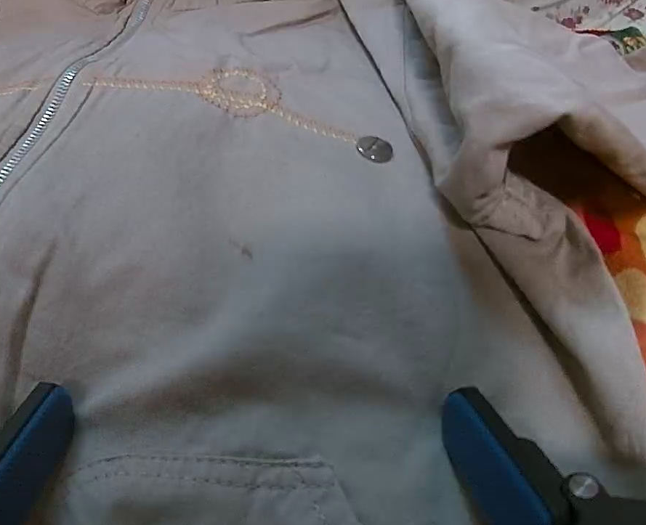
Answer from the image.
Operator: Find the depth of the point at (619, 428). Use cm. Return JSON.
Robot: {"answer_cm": 9.1}
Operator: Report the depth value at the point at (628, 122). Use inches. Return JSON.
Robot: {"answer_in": 6.9}
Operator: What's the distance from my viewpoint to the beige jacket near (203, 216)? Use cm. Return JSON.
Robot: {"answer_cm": 13.3}
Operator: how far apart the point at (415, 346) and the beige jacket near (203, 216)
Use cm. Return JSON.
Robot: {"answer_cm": 7.4}
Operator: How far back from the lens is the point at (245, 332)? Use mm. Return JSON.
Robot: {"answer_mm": 111}
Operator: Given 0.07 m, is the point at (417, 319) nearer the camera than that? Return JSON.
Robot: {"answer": false}
